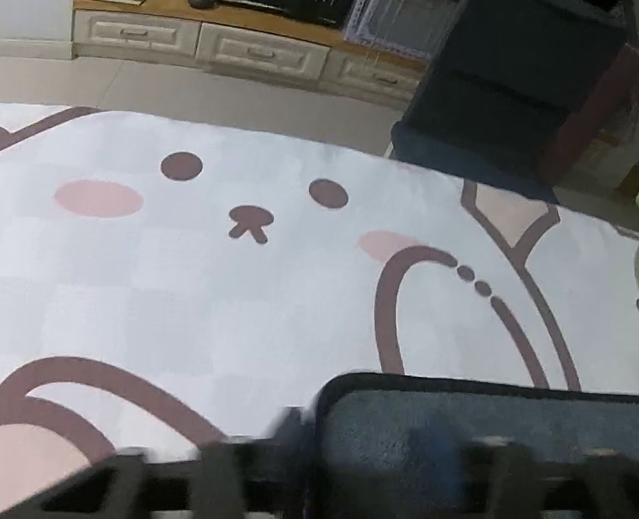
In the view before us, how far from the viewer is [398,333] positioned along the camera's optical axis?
0.778ft

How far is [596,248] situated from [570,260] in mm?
47

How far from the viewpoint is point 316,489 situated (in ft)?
0.55

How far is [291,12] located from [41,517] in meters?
1.86

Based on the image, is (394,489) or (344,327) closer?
(394,489)

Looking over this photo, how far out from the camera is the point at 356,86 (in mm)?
1823

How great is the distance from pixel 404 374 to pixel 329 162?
0.15 metres

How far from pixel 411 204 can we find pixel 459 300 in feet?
0.24

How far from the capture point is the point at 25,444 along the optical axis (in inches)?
6.02

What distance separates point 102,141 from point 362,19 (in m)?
1.59

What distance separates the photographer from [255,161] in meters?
0.29

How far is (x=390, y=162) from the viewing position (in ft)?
1.08

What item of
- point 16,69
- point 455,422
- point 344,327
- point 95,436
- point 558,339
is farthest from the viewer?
point 16,69

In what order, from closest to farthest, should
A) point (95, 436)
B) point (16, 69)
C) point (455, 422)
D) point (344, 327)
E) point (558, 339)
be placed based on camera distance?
point (95, 436), point (455, 422), point (344, 327), point (558, 339), point (16, 69)

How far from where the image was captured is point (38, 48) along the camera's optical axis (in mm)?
1550

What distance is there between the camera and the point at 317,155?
311 millimetres

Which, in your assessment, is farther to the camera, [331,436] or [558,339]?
[558,339]

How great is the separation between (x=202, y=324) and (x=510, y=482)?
6.33 inches

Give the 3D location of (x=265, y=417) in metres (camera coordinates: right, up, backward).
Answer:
(-0.023, -0.063, -0.191)

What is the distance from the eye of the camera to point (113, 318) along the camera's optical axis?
20.0cm

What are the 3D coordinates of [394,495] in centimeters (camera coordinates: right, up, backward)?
(2.8, -9.0, -17.1)

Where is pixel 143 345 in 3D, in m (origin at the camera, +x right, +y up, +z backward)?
(-0.075, -0.035, -0.196)

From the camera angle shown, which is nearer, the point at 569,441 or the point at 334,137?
the point at 569,441
